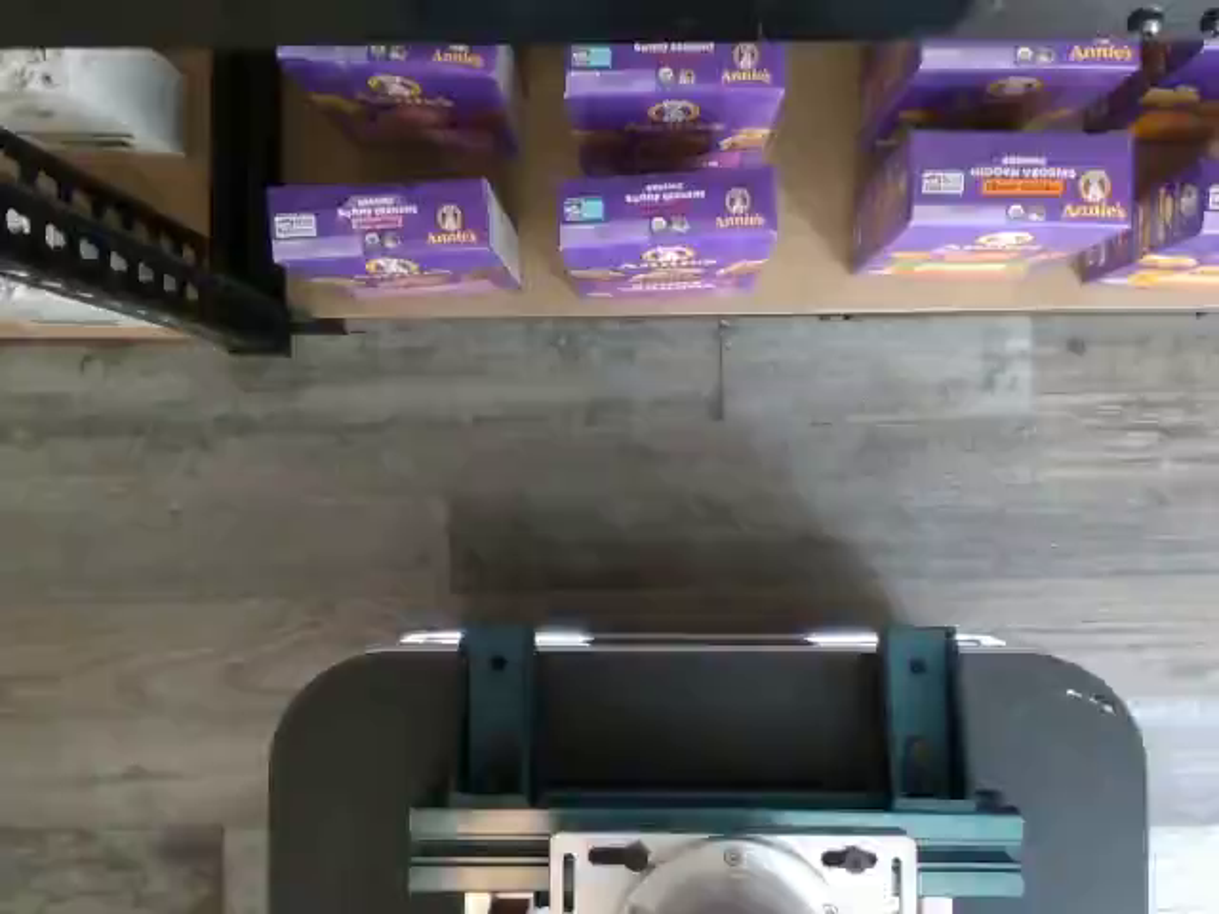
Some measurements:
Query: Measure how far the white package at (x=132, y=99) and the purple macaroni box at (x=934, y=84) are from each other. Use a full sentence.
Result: Between the white package at (x=132, y=99) and the purple macaroni box at (x=934, y=84), the distance is 543 mm.
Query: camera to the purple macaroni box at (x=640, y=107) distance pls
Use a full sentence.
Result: The z-distance from the camera to the purple macaroni box at (x=640, y=107) is 743 mm.
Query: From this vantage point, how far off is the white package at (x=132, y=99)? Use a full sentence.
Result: Seen from the camera, the white package at (x=132, y=99) lies at a depth of 796 mm.
